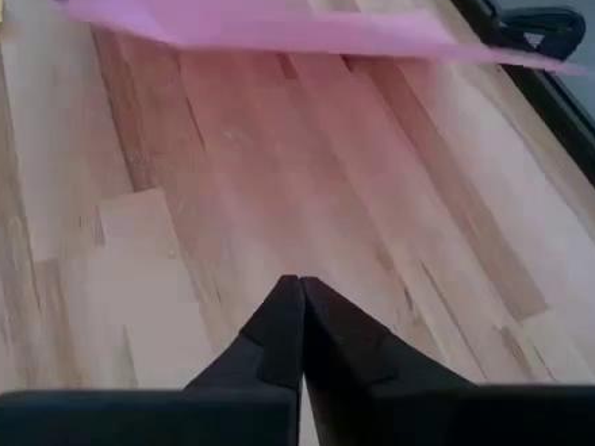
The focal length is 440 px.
1. When you look at this picture and think about how far things are from the camera, which would you say is nearer, the point at (88, 33) or the point at (48, 268)?
The point at (48, 268)
2. Tell me: the point at (280, 242) or the point at (244, 352), which is nearer the camera?
The point at (244, 352)
3. Report the point-to-point distance between the point at (478, 202) and the point at (244, 352). Report lengths in cm.
29.7 centimetres
4. I want to know how far the point at (478, 202) is from the camera. Report lengths in cm.
32.8 centimetres
5. What is the true 3D distance from the point at (88, 33) to the point at (62, 47) (cm)?
2.5 centimetres
6. So how far is the point at (280, 242) from the point at (33, 25) (cm)?
26.8 centimetres
